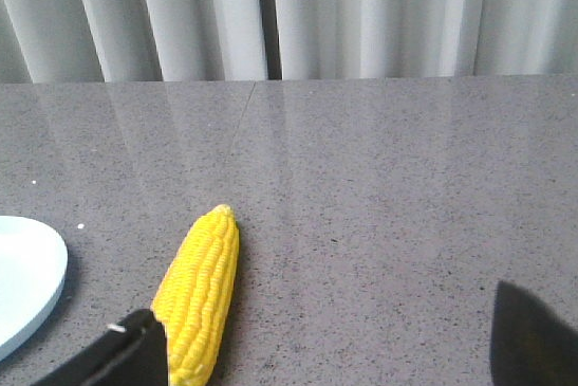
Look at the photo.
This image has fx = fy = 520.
the plate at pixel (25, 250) depth along approach from the gripper tips ... 11.7 in
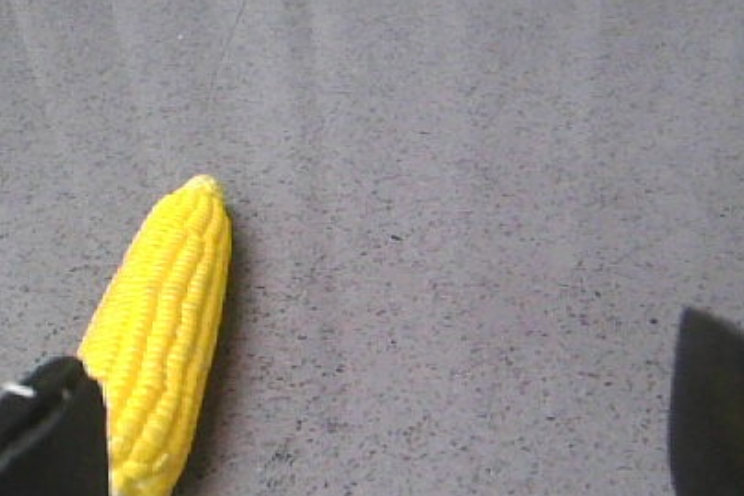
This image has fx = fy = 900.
the corn depth along approach from the gripper tips ... 7.4 in
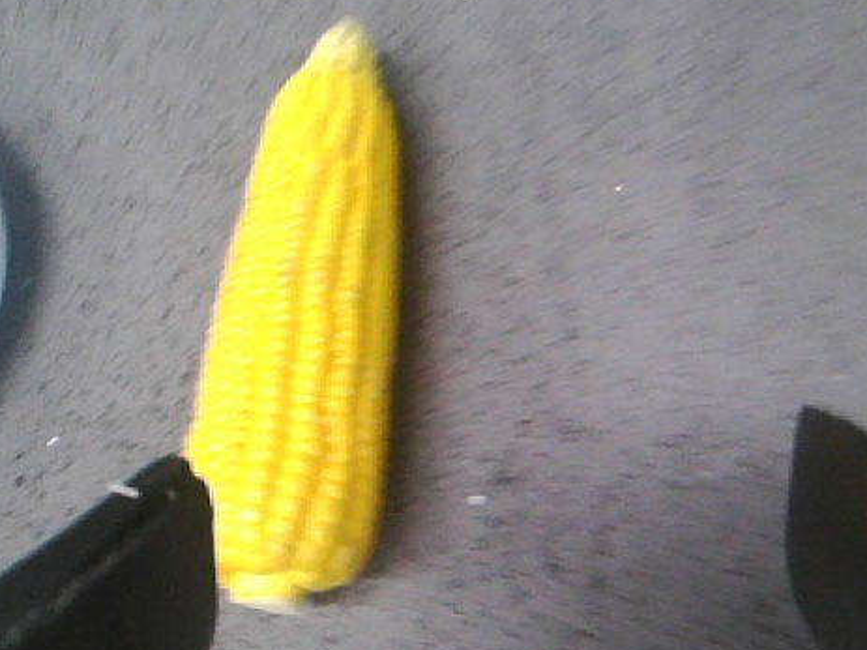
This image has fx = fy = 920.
the corn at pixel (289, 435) depth along approach from the gripper tips ... 3.9 in
